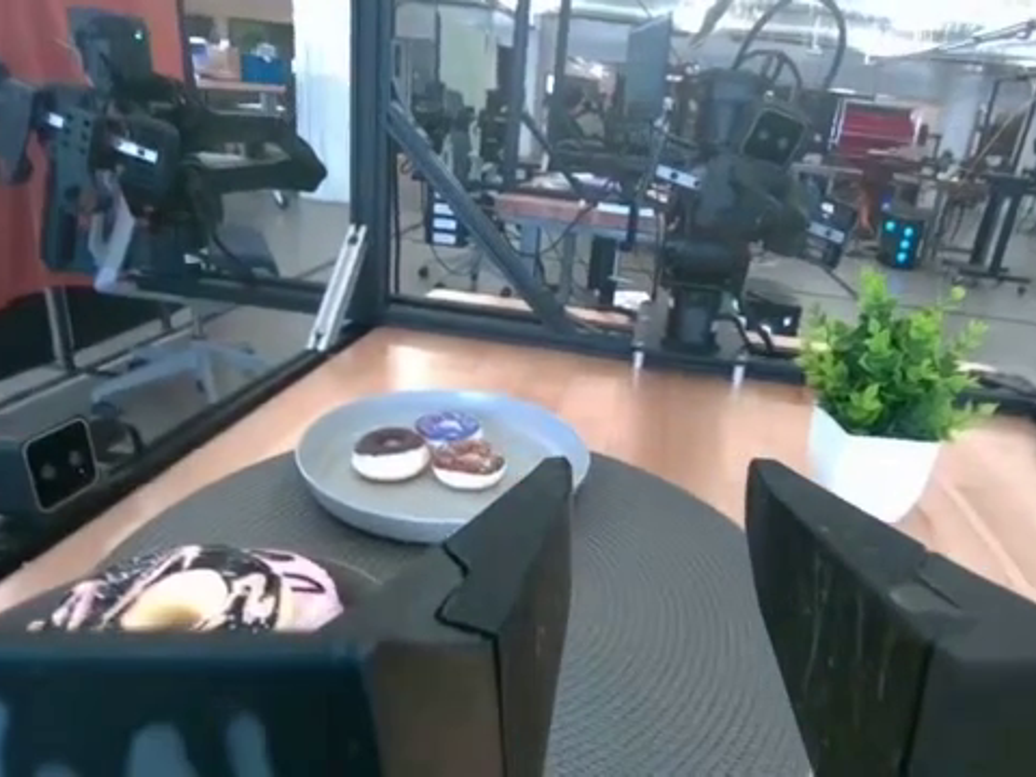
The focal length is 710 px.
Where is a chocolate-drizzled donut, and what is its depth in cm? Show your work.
Location: (391, 456)
Opposite edges: (352, 455), (428, 455)
Apparent size = 428 - 352 = 76 px
Physical size: about 4.8 cm
Distance from the camera = focal length * physical size / apparent size = 710 * 4.8 / 76 = 44.8 cm
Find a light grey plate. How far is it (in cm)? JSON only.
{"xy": [529, 441], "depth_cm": 52.7}
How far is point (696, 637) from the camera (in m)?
0.354
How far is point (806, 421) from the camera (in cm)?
65.4
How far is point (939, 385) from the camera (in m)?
0.440
